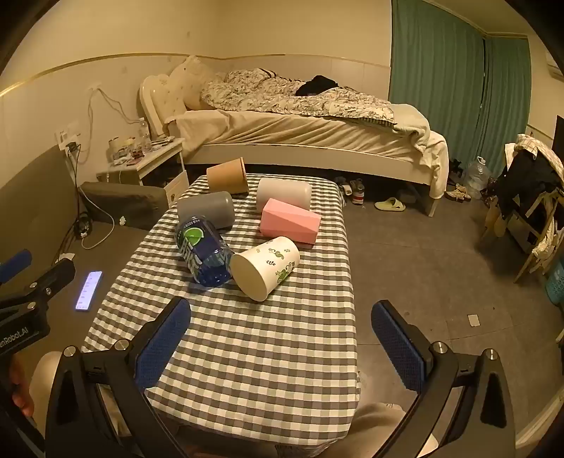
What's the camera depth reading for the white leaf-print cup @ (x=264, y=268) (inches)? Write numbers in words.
Ten inches

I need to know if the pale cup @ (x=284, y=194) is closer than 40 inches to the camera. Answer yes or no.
Yes

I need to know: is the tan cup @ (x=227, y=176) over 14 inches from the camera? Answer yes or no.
Yes

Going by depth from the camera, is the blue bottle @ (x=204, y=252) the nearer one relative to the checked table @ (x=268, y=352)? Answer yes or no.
No

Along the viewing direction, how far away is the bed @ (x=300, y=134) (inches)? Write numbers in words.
Forty-seven inches

